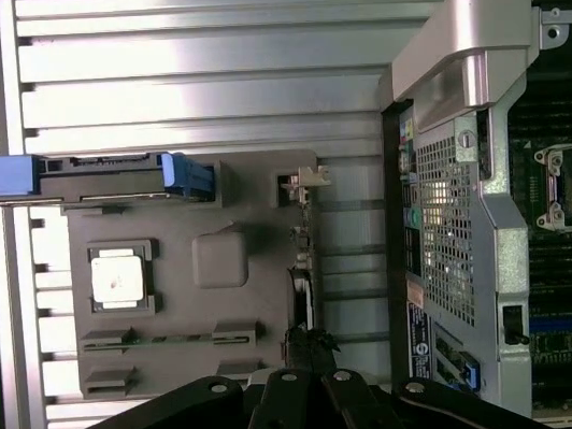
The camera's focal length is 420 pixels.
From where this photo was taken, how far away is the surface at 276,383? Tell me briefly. 103mm or so.
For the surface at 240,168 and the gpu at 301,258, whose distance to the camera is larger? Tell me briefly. It would be the surface at 240,168.
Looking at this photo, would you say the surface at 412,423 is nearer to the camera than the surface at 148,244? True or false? True.
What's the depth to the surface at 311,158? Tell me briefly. 366mm or so.
